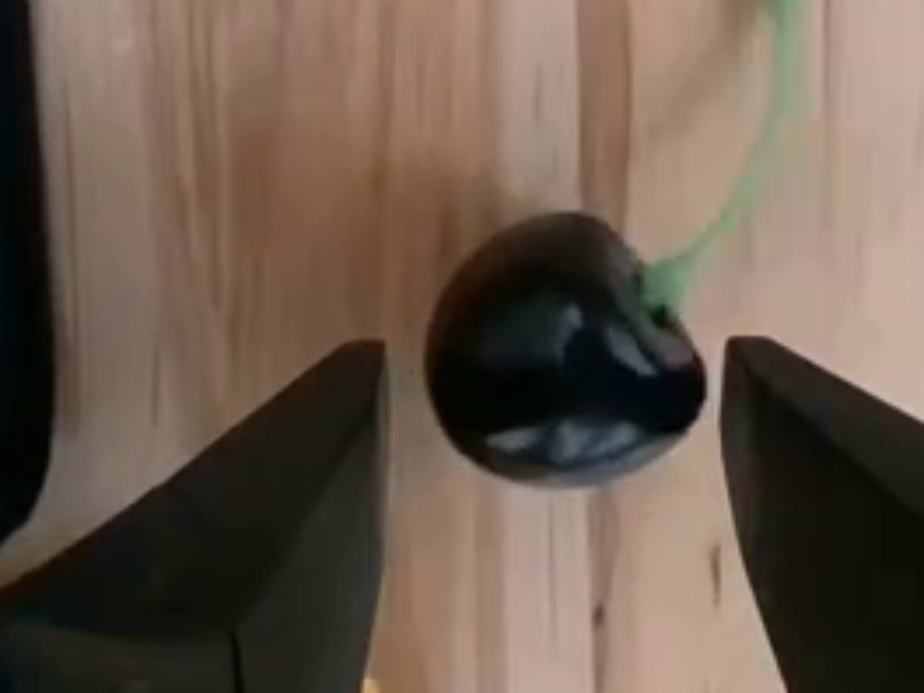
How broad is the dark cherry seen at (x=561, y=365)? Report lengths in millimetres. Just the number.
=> 22
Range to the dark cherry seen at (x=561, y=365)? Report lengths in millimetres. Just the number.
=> 100
